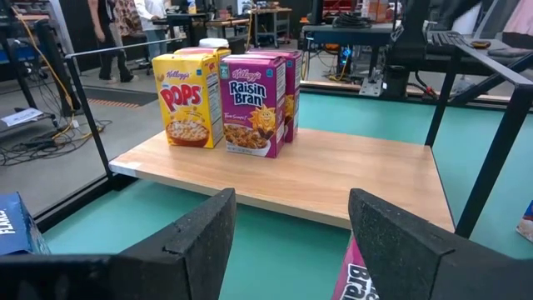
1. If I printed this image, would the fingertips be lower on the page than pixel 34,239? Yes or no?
no
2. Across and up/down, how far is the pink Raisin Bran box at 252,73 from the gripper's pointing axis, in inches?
left by 1.2, then up by 1.4
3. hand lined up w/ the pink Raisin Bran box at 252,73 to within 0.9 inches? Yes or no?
no
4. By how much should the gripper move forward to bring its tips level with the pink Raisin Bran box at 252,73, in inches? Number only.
8.9
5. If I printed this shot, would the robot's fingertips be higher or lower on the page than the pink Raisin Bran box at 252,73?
lower
